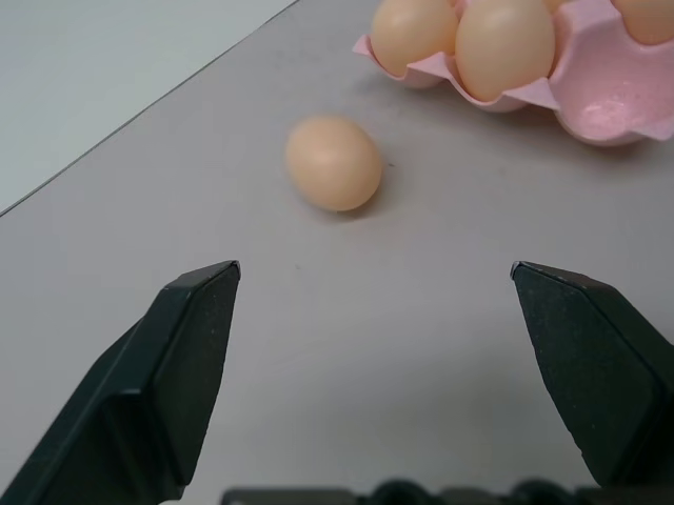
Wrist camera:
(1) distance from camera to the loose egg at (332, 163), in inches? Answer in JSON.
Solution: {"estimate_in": 7}
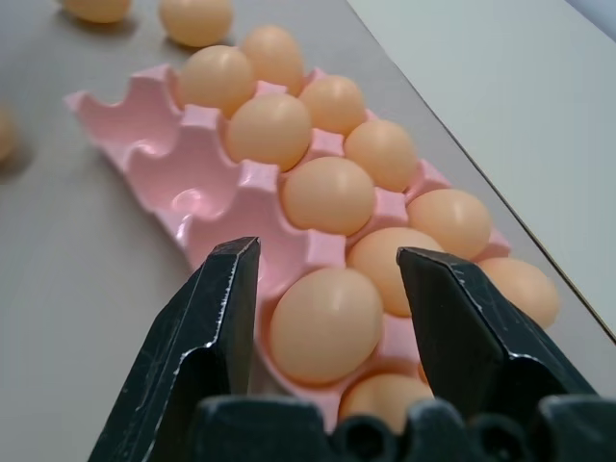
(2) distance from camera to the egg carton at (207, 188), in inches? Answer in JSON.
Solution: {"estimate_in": 7}
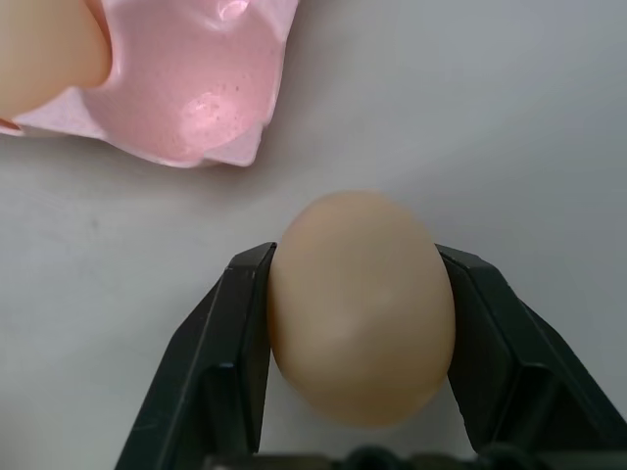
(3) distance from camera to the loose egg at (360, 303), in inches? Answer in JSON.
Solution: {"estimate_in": 3}
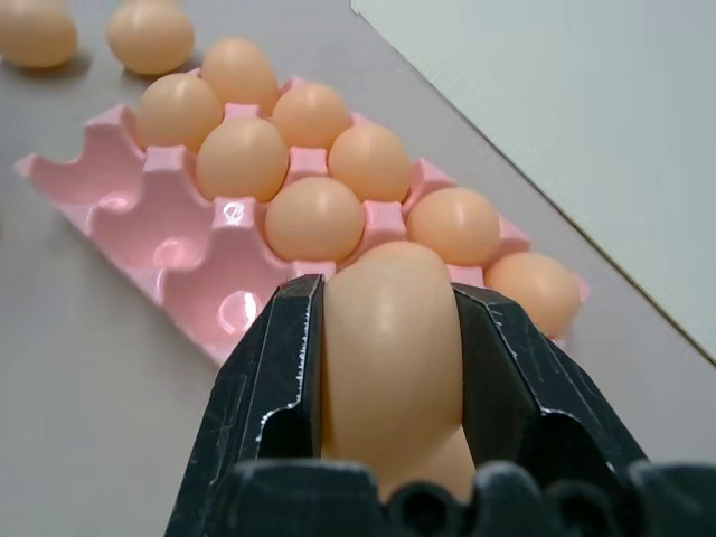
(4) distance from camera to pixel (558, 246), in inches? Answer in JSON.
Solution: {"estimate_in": 9}
